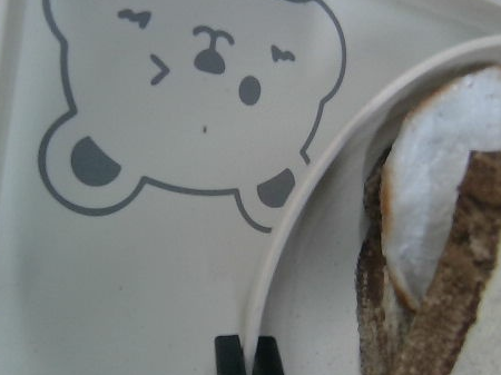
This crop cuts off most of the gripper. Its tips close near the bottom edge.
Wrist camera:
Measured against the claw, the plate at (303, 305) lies right.
